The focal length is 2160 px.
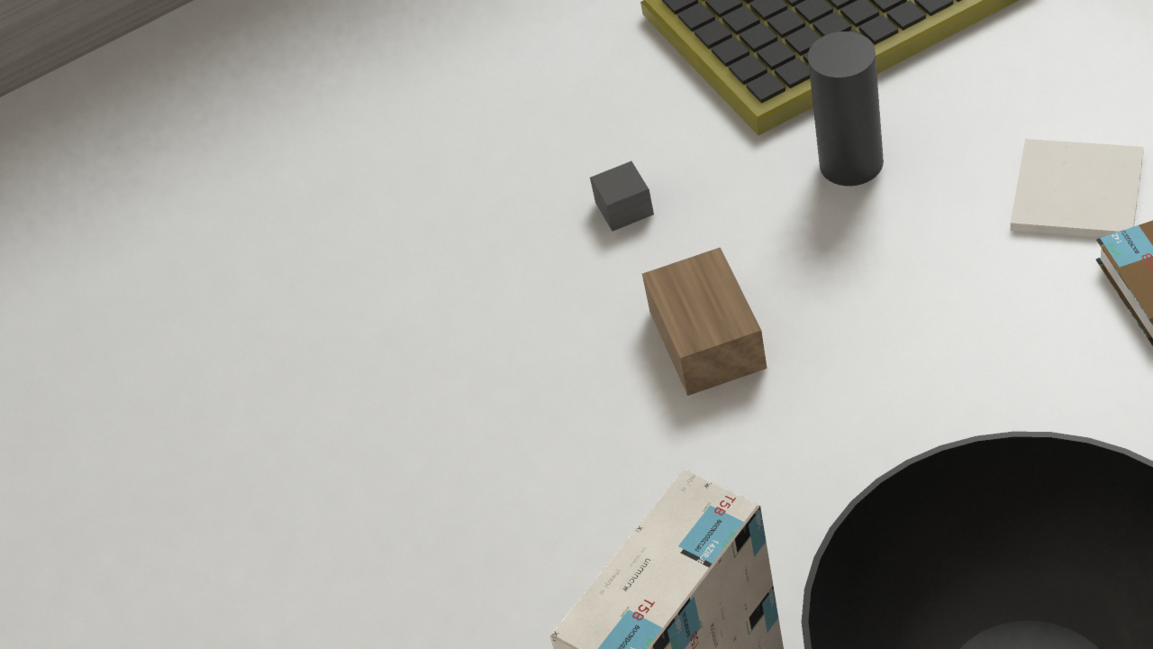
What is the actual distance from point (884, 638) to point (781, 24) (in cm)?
41.9

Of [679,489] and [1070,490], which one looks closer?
[679,489]

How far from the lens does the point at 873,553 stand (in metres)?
0.968

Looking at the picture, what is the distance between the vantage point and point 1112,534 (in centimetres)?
96.8

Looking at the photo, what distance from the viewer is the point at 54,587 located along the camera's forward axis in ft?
3.560

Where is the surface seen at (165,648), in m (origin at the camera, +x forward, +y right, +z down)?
(1.050, -0.200, 0.157)

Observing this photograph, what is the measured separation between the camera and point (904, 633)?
0.973 m

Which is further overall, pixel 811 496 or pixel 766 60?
pixel 766 60

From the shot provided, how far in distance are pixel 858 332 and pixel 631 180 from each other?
157mm

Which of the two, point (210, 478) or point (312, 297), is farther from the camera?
point (312, 297)

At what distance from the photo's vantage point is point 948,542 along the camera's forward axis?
98.4cm

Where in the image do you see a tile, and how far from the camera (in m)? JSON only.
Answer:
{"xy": [1076, 188], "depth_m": 1.141}

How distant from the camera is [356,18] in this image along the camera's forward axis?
133.6 centimetres

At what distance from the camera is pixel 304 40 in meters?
1.330

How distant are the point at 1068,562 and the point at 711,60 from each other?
15.52 inches

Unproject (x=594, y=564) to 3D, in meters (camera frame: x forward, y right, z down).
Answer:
(1.042, 0.008, 0.116)

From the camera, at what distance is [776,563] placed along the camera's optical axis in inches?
40.36

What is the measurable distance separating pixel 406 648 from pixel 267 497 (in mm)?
125
